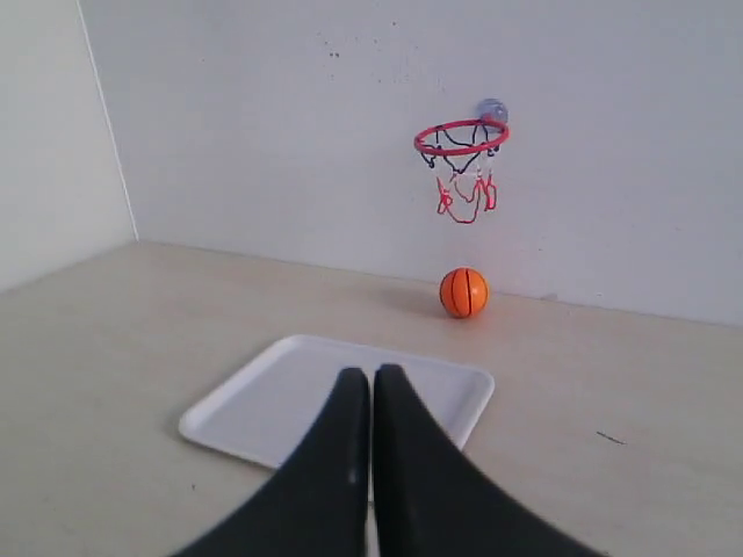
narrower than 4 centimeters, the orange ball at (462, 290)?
no
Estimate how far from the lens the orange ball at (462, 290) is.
approximately 70.4 centimeters
